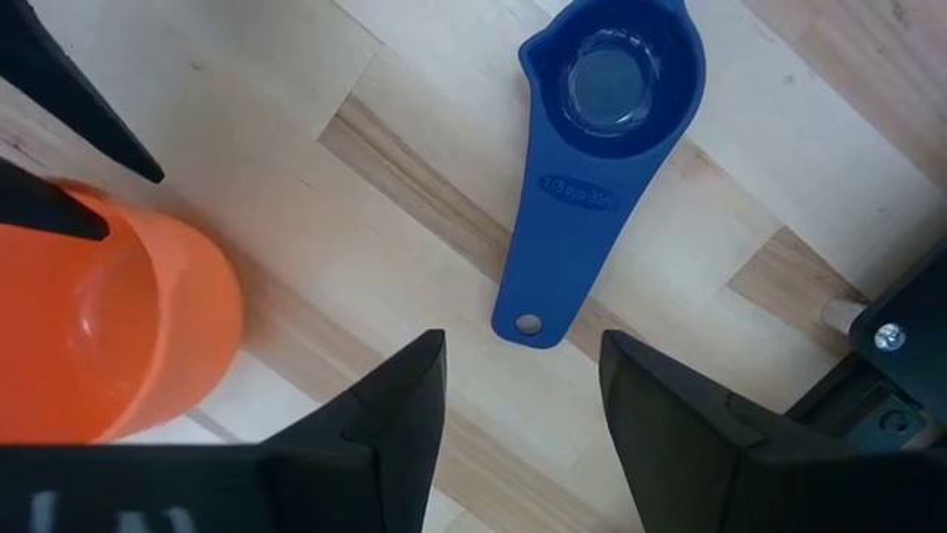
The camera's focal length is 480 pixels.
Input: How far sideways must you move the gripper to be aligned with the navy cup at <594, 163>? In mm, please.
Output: 25mm right
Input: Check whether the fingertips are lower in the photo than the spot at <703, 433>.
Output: no
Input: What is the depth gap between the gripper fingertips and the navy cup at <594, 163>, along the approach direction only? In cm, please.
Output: approximately 5.6cm
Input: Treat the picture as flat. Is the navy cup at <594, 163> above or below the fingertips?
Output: above
